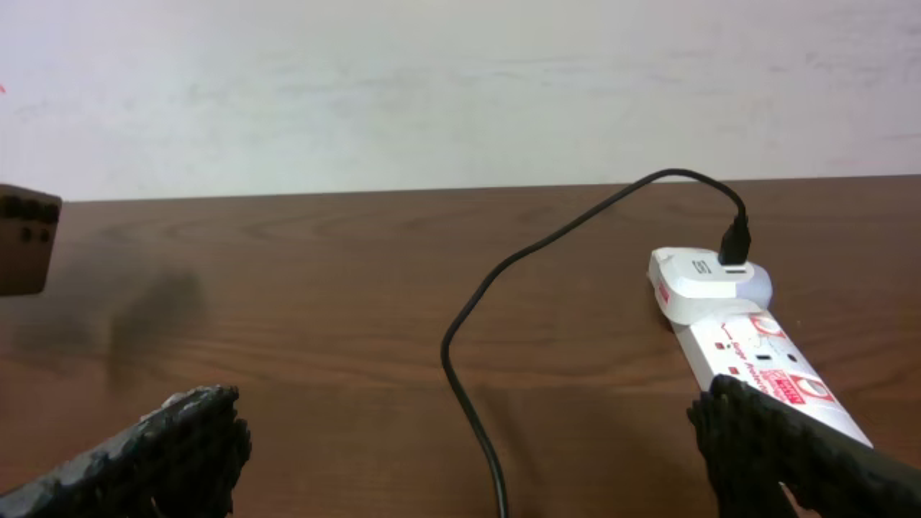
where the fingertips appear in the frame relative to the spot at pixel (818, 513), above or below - above
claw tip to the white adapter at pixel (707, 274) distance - 27.8cm
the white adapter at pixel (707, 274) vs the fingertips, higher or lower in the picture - higher
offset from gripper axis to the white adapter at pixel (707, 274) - right by 16.8cm / down by 7.0cm
